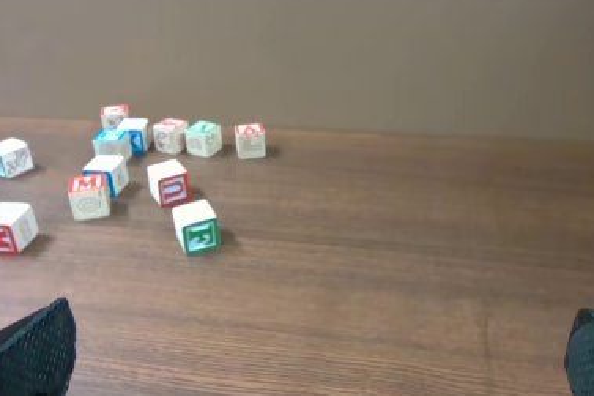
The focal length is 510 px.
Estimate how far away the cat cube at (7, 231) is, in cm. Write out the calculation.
True size ≈ 4.1 cm
Edges: (7, 202), (7, 253)
Size in pixels = 253 - 202 = 51 px
Depth = focal length × true size / size in pixels = 510 × 4.1 / 51 = 41.0 cm
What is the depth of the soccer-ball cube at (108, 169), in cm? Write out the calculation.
True size ≈ 3.9 cm
Edges: (95, 157), (125, 185)
Size in pixels = √((125 - 95)² + (185 - 157)²) = 41 px
Depth = focal length × true size / size in pixels = 510 × 3.9 / 41 = 48.5 cm
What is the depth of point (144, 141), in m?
0.575
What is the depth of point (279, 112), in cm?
64.1
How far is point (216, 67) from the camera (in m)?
0.624
